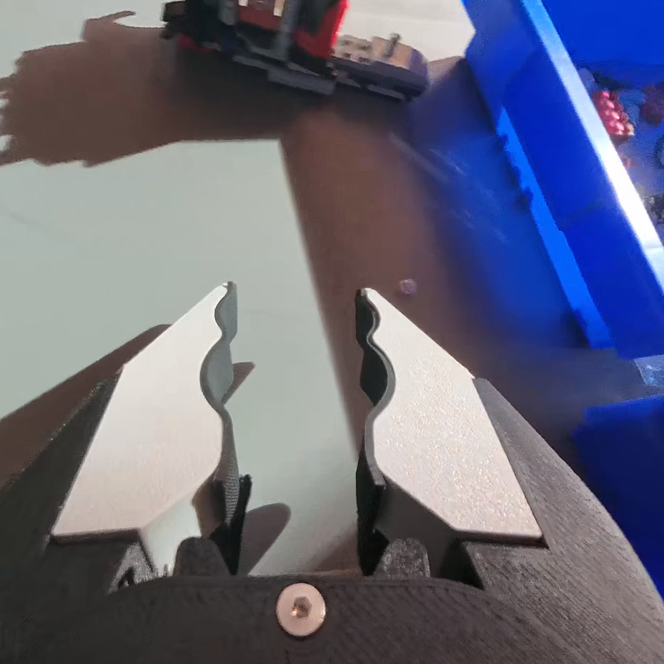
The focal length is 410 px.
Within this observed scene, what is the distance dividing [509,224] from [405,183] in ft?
0.199

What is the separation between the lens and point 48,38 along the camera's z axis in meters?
0.166

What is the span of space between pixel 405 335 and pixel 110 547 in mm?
80

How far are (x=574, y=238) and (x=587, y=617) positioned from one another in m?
0.167

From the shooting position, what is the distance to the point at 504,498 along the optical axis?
0.234ft

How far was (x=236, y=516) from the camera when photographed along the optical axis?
0.139 metres

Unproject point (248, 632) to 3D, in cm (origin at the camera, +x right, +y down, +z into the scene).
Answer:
(-1.0, 3.6, 4.8)

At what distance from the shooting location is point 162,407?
8.2cm

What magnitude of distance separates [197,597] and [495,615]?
0.122ft

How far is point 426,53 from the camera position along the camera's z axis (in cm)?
23.9

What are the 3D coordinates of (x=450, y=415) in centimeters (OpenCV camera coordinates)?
(2.4, 1.7, 8.7)

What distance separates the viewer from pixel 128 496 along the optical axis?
6.5 cm

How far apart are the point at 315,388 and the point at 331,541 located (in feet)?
0.181

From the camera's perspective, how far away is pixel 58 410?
0.425 ft

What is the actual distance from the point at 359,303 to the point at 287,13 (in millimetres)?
120

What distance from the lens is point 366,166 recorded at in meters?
0.202

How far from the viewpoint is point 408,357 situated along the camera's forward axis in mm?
103

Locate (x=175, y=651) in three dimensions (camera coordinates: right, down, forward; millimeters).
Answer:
(-18, 37, 45)
